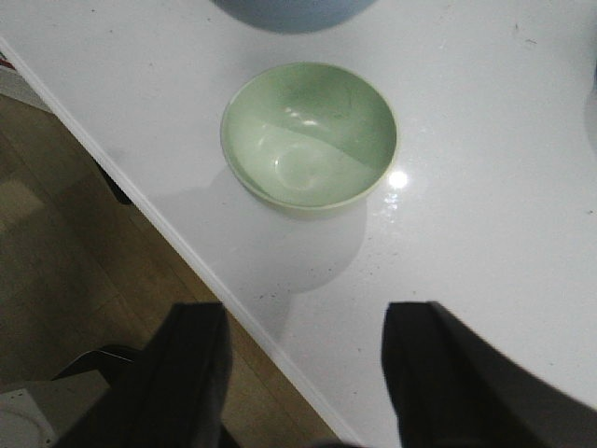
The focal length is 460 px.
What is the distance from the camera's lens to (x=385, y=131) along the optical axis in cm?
34.9

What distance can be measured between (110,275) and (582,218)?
1040mm

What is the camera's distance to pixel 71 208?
122.2 centimetres

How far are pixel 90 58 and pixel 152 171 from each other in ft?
0.477

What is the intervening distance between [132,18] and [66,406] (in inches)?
22.45

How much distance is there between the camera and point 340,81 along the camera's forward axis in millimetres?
367

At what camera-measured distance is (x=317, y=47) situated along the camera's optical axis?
462 mm

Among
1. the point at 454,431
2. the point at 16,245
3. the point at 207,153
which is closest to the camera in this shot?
the point at 454,431

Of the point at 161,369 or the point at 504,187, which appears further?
the point at 504,187

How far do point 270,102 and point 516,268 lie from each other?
0.235 metres

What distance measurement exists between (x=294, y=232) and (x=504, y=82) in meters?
0.260

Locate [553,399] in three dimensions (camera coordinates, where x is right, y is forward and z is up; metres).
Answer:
(0.041, 0.074, -0.030)

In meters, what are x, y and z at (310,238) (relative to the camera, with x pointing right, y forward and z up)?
(0.012, 0.367, -0.020)

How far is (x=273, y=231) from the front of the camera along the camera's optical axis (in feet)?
1.212

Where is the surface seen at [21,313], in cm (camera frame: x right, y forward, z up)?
(-64.7, 109.7, -23.6)

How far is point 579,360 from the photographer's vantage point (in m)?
0.331

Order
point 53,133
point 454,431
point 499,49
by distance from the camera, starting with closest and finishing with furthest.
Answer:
1. point 454,431
2. point 499,49
3. point 53,133

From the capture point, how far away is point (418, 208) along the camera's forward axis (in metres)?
0.383

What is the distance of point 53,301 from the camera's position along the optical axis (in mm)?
1111

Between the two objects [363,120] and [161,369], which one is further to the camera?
[363,120]

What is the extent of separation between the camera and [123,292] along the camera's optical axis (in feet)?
3.694

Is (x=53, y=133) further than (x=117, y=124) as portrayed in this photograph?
Yes

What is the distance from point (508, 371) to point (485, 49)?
459mm
